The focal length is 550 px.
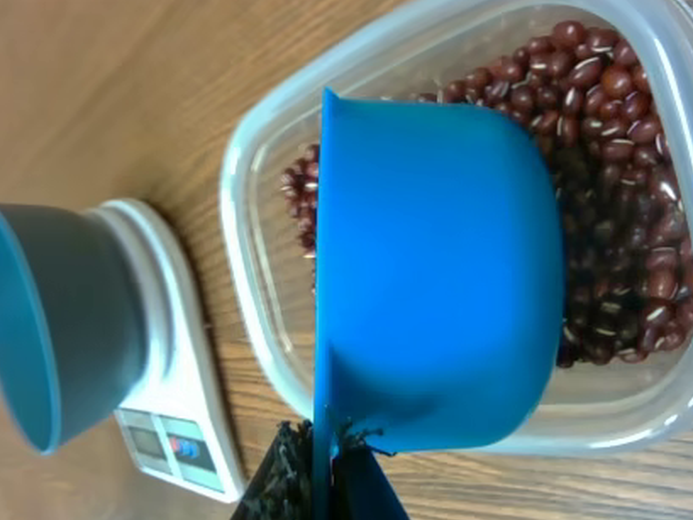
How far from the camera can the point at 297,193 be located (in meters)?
0.21

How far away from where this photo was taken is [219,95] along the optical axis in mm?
323

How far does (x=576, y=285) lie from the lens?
0.496 ft

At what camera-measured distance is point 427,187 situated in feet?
0.35

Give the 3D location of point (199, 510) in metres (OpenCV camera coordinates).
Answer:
(-0.118, 0.200, 0.435)

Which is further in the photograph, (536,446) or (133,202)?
(133,202)

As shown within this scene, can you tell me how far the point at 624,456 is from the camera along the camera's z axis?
0.20 m

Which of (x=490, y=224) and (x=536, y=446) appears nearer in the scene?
(x=490, y=224)

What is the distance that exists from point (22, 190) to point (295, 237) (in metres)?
0.52

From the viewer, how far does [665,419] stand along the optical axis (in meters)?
0.12

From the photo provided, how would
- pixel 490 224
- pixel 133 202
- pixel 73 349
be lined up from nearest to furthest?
pixel 490 224, pixel 73 349, pixel 133 202

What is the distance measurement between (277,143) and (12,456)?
932mm

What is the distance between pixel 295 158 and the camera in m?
0.20

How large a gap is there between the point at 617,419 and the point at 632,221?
49 millimetres

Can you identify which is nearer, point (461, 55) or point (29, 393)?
point (461, 55)

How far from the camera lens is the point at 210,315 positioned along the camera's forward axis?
371mm

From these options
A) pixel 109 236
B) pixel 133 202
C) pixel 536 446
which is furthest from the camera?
pixel 133 202

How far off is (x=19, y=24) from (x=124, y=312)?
0.38 metres

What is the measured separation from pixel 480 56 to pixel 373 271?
0.09 metres

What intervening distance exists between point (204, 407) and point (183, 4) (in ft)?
0.83

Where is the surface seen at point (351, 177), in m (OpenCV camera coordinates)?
(0.001, -0.016, 0.103)

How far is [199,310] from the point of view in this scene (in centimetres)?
36.5

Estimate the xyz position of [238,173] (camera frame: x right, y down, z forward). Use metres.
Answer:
(-0.039, -0.031, 0.199)
